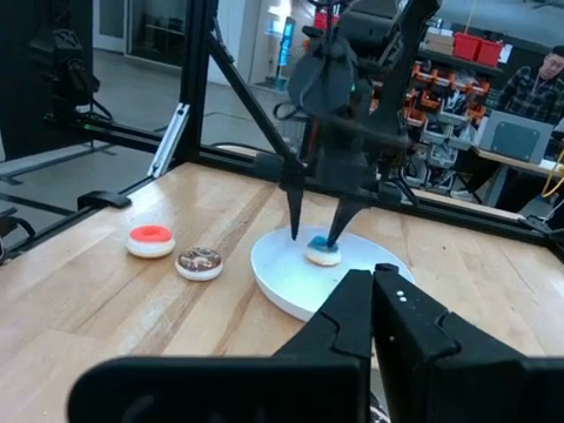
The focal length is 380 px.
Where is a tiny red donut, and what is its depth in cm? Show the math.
Location: (149, 233)
Opposite edges: (131, 234), (170, 234)
Size in the image = 170 − 131 = 39 px
Actual size ≈ 4.0 cm
Depth = focal length × actual size ÷ size in the image = 380 × 4.0 ÷ 39 = 39.0 cm
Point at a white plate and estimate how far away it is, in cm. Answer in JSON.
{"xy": [296, 282], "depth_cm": 41.8}
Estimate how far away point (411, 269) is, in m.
0.526
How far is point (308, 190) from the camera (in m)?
0.718
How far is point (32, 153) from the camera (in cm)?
232.5
